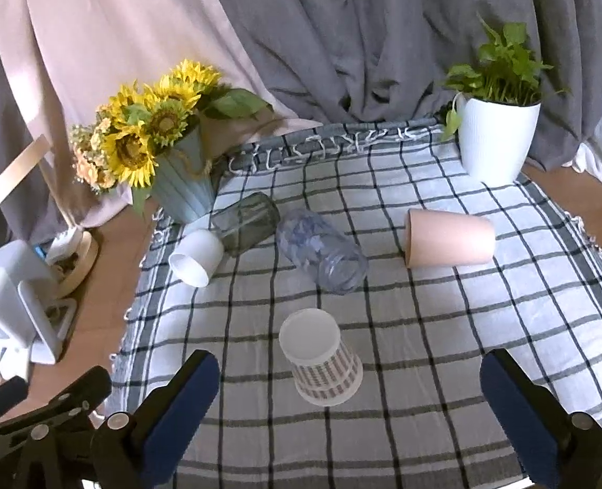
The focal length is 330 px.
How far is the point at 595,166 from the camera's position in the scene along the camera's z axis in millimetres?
427

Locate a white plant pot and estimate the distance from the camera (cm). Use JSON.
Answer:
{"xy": [496, 140], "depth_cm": 41.5}

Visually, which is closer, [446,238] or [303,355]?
[303,355]

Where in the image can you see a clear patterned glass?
(321, 250)

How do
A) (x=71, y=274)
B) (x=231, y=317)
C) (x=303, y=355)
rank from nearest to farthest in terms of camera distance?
(x=303, y=355), (x=231, y=317), (x=71, y=274)

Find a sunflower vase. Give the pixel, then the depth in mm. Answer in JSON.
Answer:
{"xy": [170, 160], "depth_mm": 488}

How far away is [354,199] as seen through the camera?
52.7cm

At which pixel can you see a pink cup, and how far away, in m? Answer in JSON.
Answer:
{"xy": [450, 237], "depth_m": 0.347}

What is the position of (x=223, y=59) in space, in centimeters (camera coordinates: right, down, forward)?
(-15.5, -34.0, 52.0)

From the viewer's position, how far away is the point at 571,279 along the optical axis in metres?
0.314

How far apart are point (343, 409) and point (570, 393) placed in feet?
0.816

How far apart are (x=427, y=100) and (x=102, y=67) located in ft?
2.139

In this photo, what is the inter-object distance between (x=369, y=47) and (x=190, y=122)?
345 mm

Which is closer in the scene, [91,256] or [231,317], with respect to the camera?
[231,317]

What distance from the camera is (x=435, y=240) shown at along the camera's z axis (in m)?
0.349

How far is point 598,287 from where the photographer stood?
0.953 feet

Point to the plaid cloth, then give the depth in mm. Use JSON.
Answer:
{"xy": [450, 397], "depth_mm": 274}

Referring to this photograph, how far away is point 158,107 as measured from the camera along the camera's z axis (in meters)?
0.411

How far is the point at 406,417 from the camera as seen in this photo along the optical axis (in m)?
0.273

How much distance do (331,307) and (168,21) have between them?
570mm

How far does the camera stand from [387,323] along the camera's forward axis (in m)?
0.354

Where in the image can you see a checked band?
(321, 361)

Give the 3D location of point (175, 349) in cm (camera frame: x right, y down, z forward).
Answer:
(-17.3, 13.7, 40.0)
